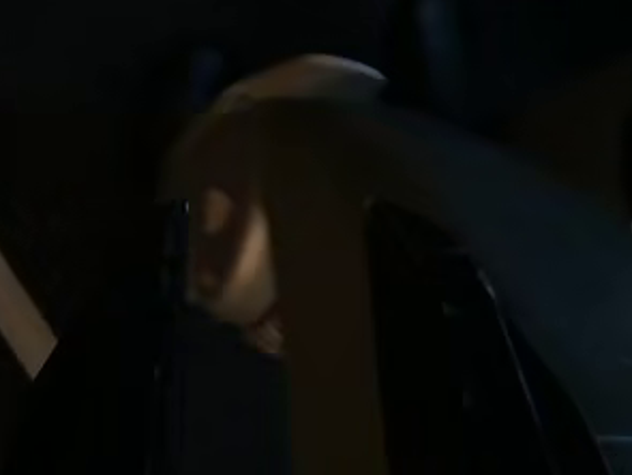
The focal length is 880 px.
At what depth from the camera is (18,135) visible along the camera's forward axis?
22.74 inches

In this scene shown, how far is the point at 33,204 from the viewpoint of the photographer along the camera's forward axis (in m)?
0.592

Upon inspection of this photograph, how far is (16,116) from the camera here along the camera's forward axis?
574mm

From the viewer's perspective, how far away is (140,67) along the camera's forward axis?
0.585 meters

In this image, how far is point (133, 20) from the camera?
1.890ft

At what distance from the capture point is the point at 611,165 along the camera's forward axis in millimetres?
326

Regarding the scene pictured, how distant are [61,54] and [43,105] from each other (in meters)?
0.037

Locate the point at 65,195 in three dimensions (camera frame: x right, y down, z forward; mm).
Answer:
(-174, -29, 596)

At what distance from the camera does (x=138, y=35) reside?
57.9 centimetres

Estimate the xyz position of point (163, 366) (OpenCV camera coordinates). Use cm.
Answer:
(-1.4, 1.2, 8.2)

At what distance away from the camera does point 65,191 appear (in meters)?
0.595

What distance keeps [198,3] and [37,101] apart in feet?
0.423

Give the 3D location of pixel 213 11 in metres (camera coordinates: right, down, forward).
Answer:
(-0.071, -0.155, 0.587)

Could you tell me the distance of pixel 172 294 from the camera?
0.092 metres
